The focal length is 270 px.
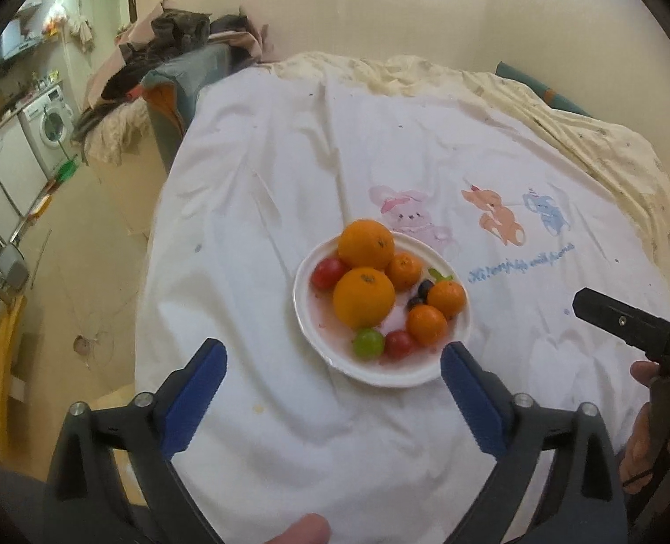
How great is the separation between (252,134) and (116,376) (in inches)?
33.38

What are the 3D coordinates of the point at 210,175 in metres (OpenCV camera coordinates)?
(-0.185, -0.142, 0.356)

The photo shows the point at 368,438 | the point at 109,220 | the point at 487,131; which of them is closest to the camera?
the point at 368,438

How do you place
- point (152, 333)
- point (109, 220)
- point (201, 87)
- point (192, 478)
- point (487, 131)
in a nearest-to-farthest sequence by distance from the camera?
point (192, 478)
point (152, 333)
point (201, 87)
point (487, 131)
point (109, 220)

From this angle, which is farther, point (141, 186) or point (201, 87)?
point (141, 186)

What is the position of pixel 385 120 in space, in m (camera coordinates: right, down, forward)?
(0.118, -0.348, 0.550)

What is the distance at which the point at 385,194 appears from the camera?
1.323ft

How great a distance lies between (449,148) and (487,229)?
0.790ft

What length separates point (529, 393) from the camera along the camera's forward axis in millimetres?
224

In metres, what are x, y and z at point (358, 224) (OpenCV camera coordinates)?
(0.025, -0.051, 0.290)

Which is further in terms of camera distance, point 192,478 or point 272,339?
point 272,339

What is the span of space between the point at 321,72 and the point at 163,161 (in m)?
0.545

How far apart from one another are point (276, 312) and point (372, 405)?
13.0 centimetres

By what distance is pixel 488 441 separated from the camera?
2.45 inches

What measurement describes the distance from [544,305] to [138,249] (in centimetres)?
125.5

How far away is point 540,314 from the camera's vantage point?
295 millimetres

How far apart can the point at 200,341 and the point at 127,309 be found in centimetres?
81.4

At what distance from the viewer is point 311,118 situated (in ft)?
1.666

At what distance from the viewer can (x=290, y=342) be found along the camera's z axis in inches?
9.79

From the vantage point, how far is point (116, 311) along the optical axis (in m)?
0.746

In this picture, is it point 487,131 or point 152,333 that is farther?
point 487,131

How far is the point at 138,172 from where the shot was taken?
1.960 feet

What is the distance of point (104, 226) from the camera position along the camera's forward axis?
0.960m
